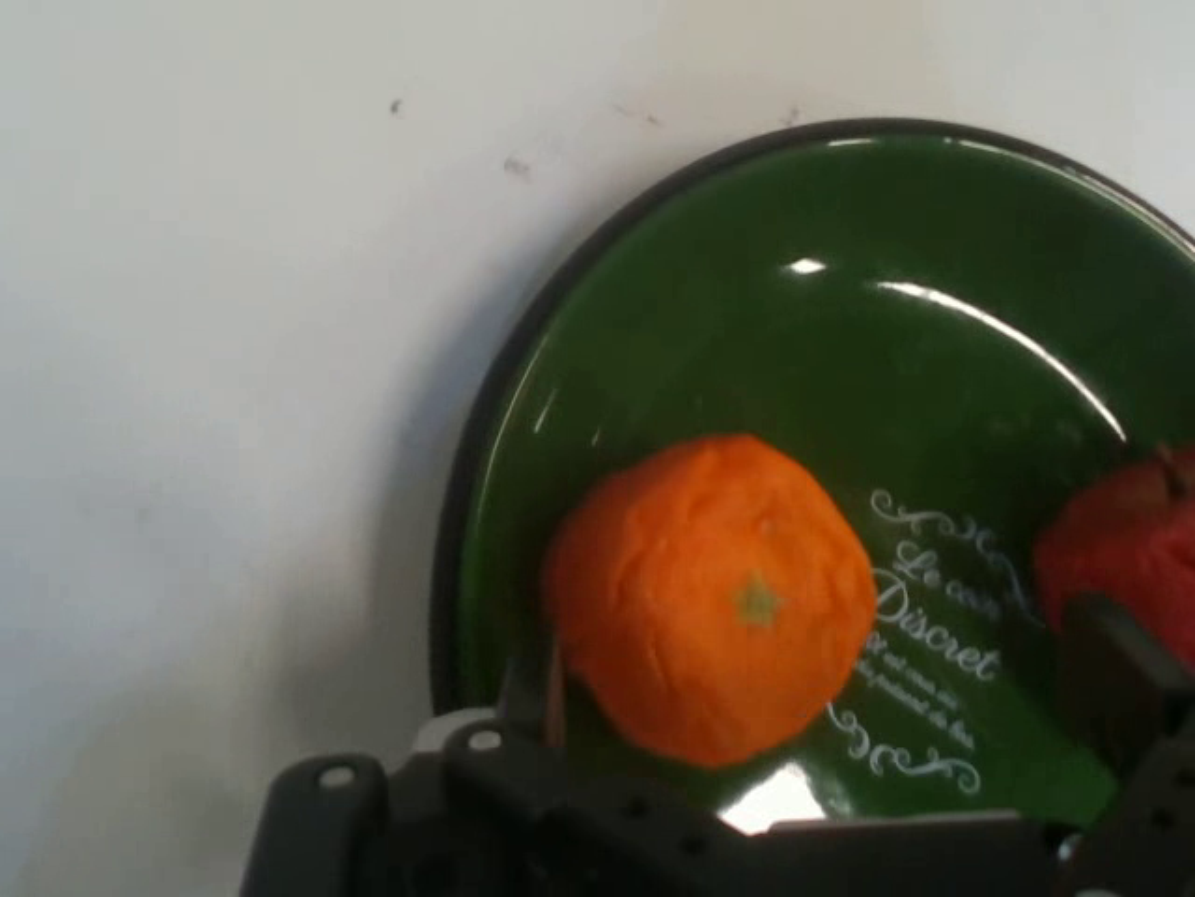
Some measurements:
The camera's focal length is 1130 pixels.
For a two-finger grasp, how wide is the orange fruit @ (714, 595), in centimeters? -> around 6.1 cm
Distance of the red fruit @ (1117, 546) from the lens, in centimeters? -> around 23.8 cm
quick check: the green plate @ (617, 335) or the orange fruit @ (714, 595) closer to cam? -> the orange fruit
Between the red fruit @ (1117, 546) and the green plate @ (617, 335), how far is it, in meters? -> around 0.114 m
